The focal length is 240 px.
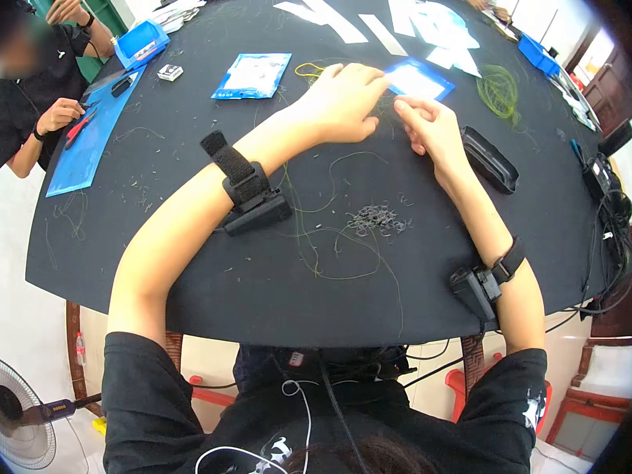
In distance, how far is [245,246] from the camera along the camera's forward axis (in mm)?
254

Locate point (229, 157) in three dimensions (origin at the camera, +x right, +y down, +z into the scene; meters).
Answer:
(-0.071, -0.066, 0.183)

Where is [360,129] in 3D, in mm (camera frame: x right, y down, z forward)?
(47, -110, 228)

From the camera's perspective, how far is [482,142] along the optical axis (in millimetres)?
277

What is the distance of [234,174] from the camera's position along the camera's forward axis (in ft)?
0.59

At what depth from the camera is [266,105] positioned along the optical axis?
299 millimetres

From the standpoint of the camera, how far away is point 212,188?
6.99 inches

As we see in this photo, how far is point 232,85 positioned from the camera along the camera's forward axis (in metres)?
0.32

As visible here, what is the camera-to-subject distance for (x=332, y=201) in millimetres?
266

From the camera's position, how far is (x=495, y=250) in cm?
20.3

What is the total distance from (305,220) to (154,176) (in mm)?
228

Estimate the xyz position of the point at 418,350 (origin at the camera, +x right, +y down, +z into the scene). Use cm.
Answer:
(46.3, 50.0, 91.7)

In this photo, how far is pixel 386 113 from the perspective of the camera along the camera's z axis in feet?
0.98
